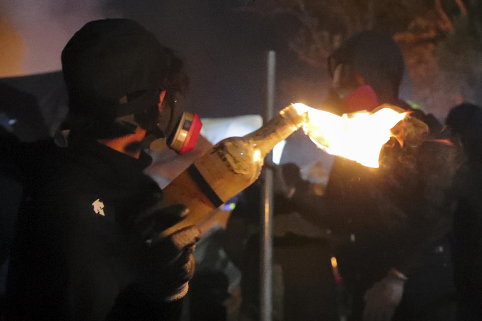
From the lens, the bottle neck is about 846 mm away.
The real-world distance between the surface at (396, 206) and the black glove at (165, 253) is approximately 573 mm.
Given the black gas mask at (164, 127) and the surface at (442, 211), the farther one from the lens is the surface at (442, 211).
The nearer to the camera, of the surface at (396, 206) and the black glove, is the black glove.
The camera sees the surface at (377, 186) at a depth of 1127 mm.
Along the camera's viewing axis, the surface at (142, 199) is 869 mm out.
